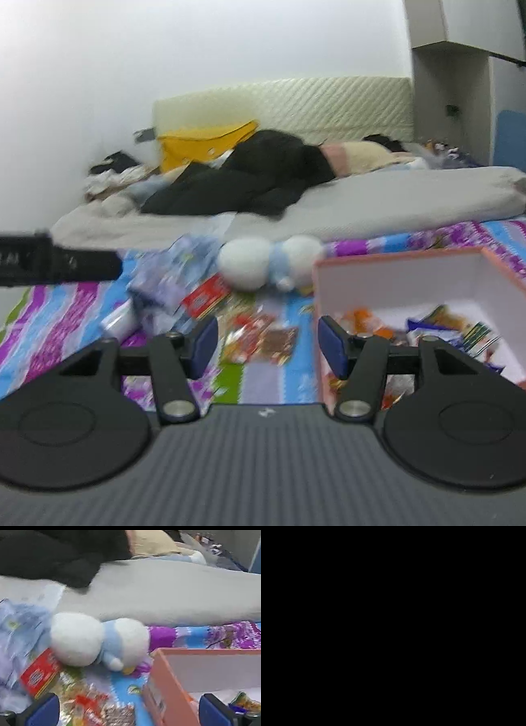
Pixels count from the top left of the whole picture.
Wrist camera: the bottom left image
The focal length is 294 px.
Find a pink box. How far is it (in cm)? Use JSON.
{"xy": [169, 694], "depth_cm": 48.3}
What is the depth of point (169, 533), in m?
1.598
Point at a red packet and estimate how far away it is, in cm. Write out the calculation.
Position in the image: (38, 674)
Edge pixels: (30, 663), (50, 683)
Size in pixels = sqrt((50 - 30)^2 + (683 - 663)^2) = 28 px
Real size: about 5.2 cm
Distance from the camera = focal length * real size / size in pixels = 294 * 5.2 / 28 = 54.6 cm
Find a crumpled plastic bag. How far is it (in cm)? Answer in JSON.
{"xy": [1, 650], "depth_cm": 49.5}
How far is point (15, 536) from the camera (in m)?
0.791
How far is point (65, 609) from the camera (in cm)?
72.1
